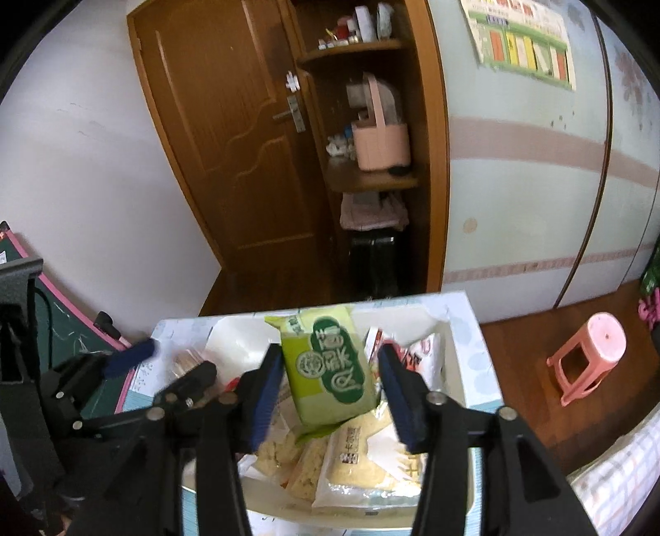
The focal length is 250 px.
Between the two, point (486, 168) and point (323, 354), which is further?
point (486, 168)

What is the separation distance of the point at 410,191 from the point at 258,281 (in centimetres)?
108.9

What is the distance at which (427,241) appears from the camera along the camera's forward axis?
747 millimetres

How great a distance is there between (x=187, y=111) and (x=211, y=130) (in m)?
0.201

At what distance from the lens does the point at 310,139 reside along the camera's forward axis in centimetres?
109.2

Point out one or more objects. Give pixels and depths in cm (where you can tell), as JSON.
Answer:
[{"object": "tray", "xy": [437, 325], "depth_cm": 29.4}, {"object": "green packet", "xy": [330, 366], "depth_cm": 10.9}, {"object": "pink stool", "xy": [590, 354]}]

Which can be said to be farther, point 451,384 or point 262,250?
point 262,250

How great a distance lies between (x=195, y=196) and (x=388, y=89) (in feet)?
4.091

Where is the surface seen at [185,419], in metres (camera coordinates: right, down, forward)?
(-0.051, 0.047, 0.068)

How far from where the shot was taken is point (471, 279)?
84.6 centimetres

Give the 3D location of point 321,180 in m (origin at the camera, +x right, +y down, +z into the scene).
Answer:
(-0.051, -0.541, 1.247)

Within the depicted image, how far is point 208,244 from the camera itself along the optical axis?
1524 millimetres

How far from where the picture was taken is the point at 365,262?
1089mm

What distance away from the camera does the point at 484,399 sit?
0.845 ft

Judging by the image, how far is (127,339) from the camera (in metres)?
0.829

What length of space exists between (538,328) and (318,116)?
4.856ft

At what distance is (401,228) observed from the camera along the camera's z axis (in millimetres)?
988

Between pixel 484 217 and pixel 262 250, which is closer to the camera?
pixel 484 217
